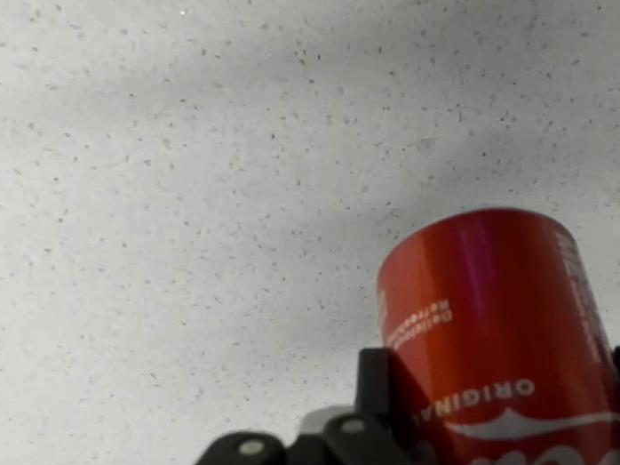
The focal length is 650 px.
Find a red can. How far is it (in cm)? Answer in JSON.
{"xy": [503, 378], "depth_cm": 13.7}
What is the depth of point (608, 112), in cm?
35.9
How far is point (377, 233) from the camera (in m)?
0.377
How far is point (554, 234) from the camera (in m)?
0.165
